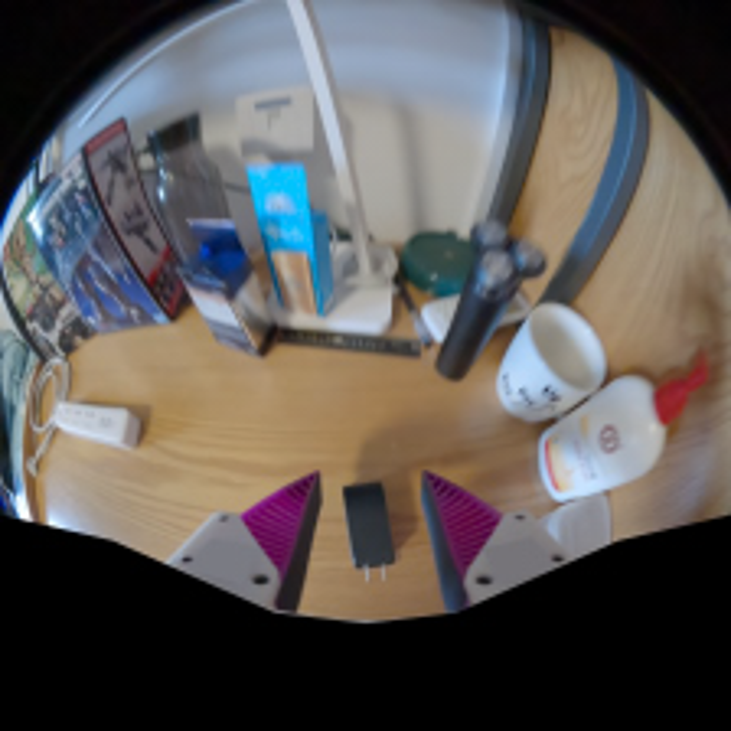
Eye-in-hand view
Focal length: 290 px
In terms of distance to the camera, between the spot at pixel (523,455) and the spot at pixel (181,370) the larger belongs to the spot at pixel (181,370).
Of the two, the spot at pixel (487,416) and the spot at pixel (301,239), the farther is the spot at pixel (487,416).
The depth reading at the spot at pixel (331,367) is 293 millimetres.
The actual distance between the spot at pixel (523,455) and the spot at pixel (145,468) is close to 400 millimetres.
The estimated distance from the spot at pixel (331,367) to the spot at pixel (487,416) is 168 millimetres.
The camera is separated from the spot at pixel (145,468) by 222 millimetres.
